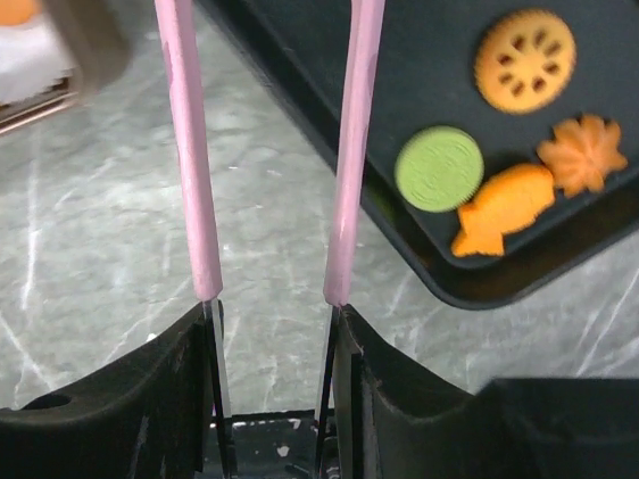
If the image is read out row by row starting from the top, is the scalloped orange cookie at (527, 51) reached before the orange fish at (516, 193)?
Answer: Yes.
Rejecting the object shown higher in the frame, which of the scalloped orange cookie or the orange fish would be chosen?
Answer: The orange fish.
